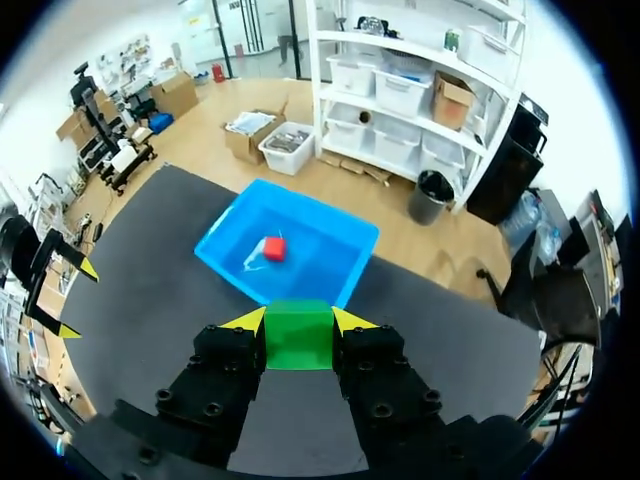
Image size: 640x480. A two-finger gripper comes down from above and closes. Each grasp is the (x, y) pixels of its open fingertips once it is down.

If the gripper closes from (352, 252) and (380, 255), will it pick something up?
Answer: Yes

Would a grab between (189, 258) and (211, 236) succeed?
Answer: No

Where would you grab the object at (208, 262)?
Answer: [[246, 304], [259, 286]]

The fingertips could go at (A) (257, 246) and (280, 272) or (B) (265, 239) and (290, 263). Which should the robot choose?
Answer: B

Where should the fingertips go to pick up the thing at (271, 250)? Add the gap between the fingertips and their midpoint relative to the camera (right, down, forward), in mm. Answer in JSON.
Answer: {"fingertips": [[260, 251], [292, 252]], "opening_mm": 54, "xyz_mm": [-51, 31, 344]}

